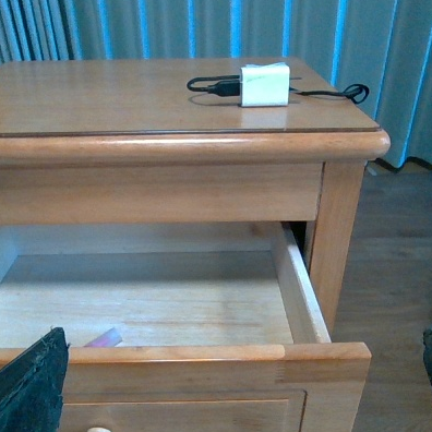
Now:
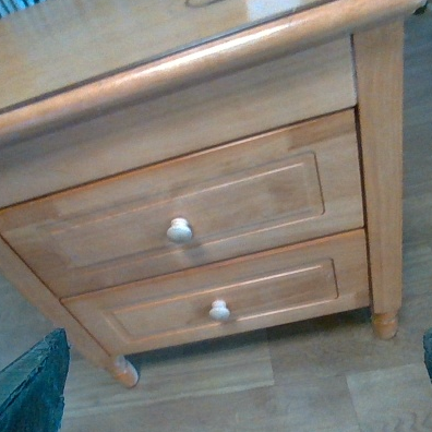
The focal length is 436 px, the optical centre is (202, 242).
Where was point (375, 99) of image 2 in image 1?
[331, 220]
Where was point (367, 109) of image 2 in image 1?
[323, 226]
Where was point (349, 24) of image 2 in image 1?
[327, 153]
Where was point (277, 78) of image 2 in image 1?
[257, 179]
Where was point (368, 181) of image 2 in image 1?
hidden
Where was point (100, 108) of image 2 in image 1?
[96, 160]
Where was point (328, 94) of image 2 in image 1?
[295, 205]
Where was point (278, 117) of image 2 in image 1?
[249, 213]
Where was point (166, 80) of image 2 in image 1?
[163, 153]
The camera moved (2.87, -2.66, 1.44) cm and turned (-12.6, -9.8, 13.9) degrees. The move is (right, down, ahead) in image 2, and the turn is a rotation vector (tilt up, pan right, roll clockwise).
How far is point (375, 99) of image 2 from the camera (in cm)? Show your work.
Same point in image 1: (331, 220)
Lens distortion: small
Corrected for the turn = (331, 220) rotated by (12.6, 9.8, -13.9) degrees = (402, 72)
Parallax in x = 402 - 375 = 27 px
Pixels from centre = 402 - 202 = 200 px
Depth = (focal length * move right - pixels from centre * move ahead) / parallax = (436 * 2.87 - 200 * 1.44) / 27 = (1251.32 - 288) / 27 = 963.32 / 27 = 35.7 cm
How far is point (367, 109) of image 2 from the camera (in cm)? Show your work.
Same point in image 1: (323, 226)
Lens distortion: small
Corrected for the turn = (323, 226) rotated by (12.6, 9.8, -13.9) degrees = (394, 82)
Parallax in x = 394 - 367 = 27 px
Pixels from centre = 394 - 202 = 192 px
Depth = (focal length * move right - pixels from centre * move ahead) / parallax = (436 * 2.87 - 192 * 1.44) / 27 = (1251.32 - 276.48) / 27 = 974.84 / 27 = 36.1 cm
